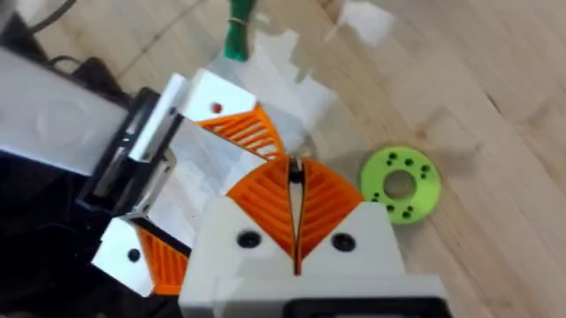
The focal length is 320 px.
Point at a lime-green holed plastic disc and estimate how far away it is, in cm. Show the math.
Position in the image: (409, 208)
Edges: (371, 156), (432, 210)
Span in pixels = sqrt((432 - 371)**2 + (210 - 156)**2) = 81 px
Real span ~ 9.3 cm
Distance = focal length * real span / span in pixels = 320 * 9.3 / 81 = 36.7 cm
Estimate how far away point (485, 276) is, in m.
0.38
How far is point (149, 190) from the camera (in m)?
0.28
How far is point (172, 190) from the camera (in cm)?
44.9
